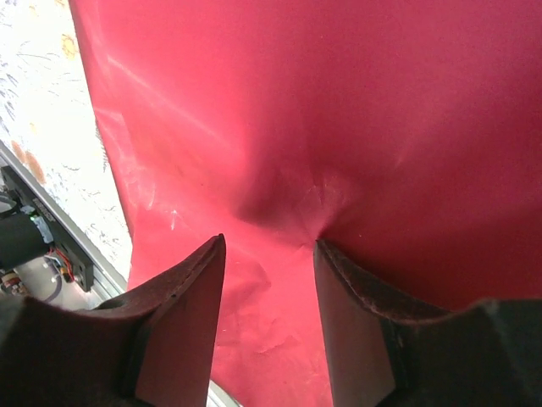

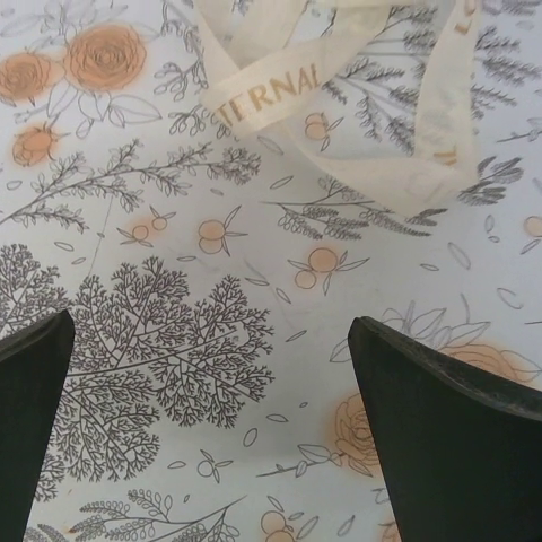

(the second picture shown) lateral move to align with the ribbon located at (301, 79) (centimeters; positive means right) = 3.5
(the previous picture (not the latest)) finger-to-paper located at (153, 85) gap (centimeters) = 10.7
